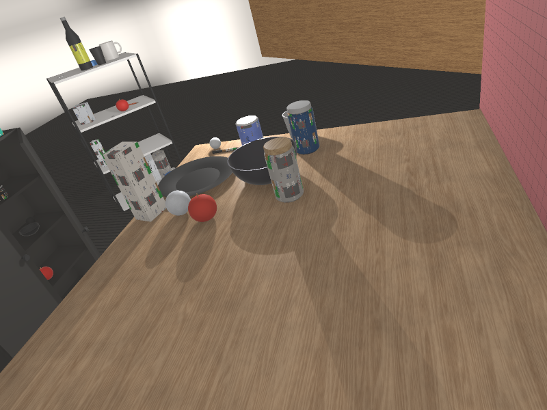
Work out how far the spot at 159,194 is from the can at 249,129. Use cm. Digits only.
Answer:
34.1
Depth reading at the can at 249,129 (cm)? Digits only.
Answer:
117.9
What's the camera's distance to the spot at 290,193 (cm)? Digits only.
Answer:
92.7
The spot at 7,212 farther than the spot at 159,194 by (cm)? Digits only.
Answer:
75.4
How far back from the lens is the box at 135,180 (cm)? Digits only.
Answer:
97.5
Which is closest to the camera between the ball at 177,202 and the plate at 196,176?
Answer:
ball
